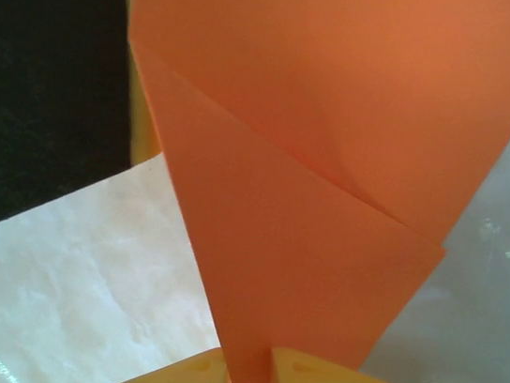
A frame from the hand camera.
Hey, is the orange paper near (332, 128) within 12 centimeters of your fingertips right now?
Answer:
Yes
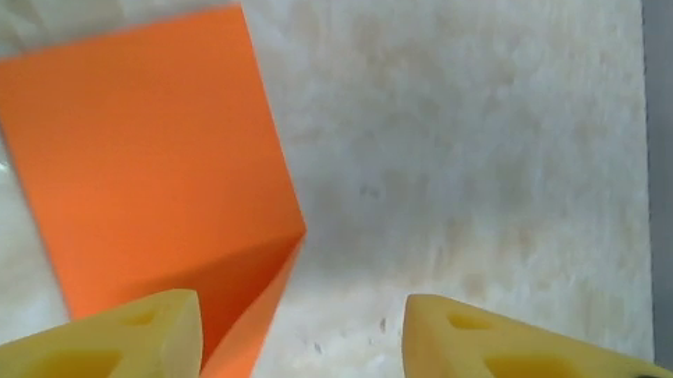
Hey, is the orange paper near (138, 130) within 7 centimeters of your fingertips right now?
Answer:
No
